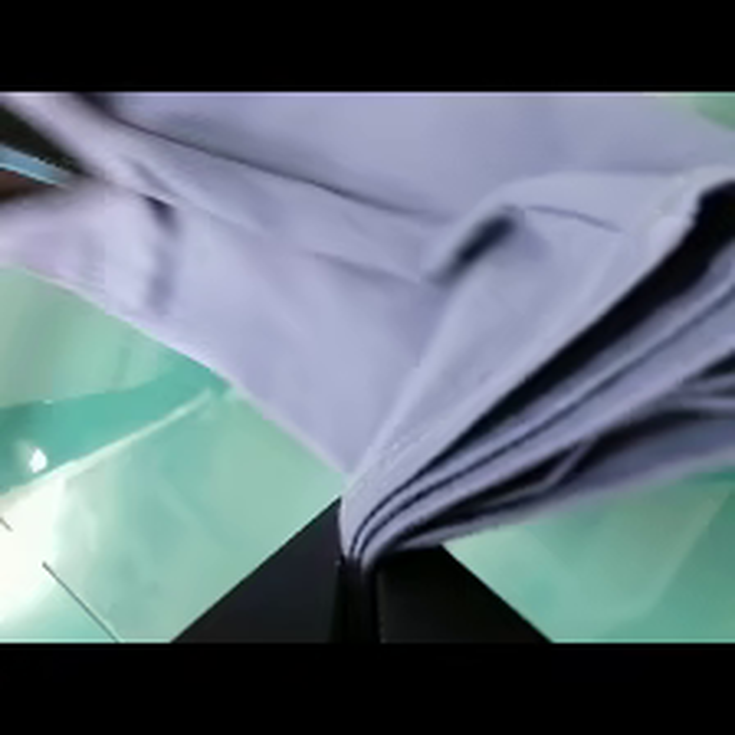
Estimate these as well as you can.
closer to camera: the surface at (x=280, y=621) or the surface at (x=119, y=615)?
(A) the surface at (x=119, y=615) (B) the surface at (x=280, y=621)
(B)
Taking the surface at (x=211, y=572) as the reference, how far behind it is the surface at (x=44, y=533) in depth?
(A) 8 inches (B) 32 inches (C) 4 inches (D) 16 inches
(C)
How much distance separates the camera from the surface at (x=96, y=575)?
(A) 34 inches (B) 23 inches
(B)
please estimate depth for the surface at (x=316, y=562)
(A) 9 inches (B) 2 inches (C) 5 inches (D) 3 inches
(C)
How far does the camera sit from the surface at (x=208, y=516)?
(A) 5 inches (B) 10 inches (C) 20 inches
(C)
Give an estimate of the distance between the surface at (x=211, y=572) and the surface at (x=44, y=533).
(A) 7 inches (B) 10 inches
(A)
